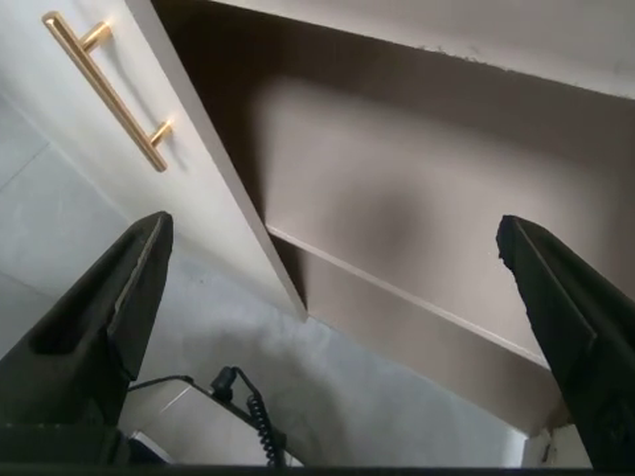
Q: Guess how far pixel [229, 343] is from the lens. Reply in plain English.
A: The camera depth at pixel [229, 343] is 89.5 cm.
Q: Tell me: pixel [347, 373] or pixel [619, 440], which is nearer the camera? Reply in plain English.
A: Between pixel [347, 373] and pixel [619, 440], the one more in the foreground is pixel [619, 440].
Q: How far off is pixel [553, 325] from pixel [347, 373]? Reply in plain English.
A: The 3D distance between pixel [347, 373] and pixel [553, 325] comes to 76.4 cm.
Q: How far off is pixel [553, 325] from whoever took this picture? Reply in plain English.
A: The distance between the camera and pixel [553, 325] comes out to 9.8 cm.
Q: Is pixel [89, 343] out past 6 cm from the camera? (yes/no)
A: yes
